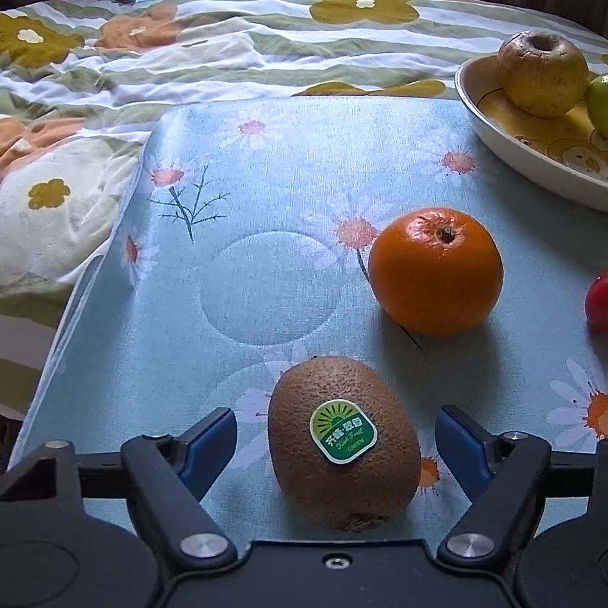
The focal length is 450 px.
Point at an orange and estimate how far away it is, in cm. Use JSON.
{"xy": [435, 271], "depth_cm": 16.8}
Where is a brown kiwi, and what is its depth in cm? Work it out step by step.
Pixel: (343, 441)
Edges: (274, 470), (407, 414)
Apparent span = √((407 − 274)² + (470 − 414)²) = 144 px
True span ≈ 4.6 cm
Depth = focal length × true span ÷ apparent span = 450 × 4.6 ÷ 144 = 14.4 cm
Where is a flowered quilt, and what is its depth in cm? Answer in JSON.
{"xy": [11, 135], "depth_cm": 64.0}
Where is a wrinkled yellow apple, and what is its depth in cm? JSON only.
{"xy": [542, 63], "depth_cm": 25.6}
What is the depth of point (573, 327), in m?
0.20
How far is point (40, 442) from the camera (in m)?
0.12
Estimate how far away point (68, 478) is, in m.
0.07
